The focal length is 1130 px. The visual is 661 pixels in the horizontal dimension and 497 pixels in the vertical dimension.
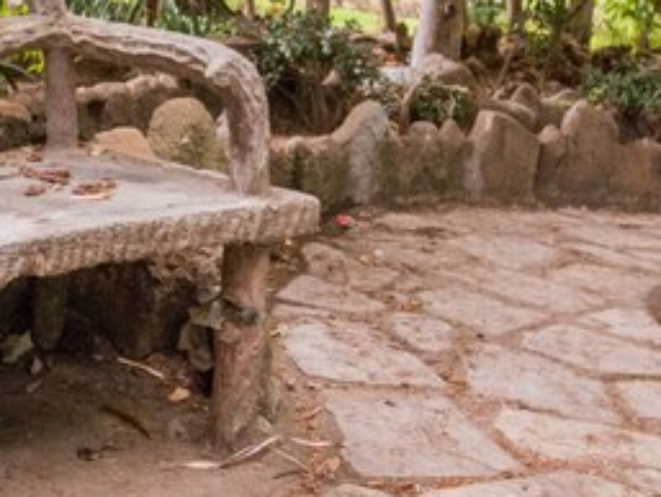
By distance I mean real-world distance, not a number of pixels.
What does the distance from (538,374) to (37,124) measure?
1.57 meters

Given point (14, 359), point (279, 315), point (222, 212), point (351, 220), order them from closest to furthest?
1. point (222, 212)
2. point (14, 359)
3. point (279, 315)
4. point (351, 220)

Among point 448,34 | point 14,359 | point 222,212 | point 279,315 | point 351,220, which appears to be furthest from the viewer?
point 448,34

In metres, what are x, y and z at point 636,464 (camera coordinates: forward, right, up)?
(2.79, 0.69, -0.49)

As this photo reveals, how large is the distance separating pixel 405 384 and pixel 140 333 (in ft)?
2.41

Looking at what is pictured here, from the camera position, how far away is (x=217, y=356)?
2467 millimetres

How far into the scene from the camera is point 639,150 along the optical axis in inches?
228

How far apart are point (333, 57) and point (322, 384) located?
2638mm

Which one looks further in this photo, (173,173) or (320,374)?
(320,374)

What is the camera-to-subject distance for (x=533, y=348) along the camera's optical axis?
11.6 ft

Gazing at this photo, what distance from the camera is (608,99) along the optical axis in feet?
21.4

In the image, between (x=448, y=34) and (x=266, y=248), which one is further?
(x=448, y=34)

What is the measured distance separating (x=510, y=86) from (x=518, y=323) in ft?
14.9

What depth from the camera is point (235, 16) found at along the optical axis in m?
6.66

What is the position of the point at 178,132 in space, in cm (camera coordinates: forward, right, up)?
(343, -46, 35)

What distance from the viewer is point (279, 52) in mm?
5276

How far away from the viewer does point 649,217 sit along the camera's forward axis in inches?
224

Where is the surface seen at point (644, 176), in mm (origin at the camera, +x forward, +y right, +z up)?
(5815, 1503, 361)

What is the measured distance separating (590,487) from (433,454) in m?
0.34

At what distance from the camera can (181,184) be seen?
2400 millimetres

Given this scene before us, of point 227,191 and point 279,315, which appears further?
point 279,315

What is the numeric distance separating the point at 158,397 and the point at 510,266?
2048mm

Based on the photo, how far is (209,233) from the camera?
215cm
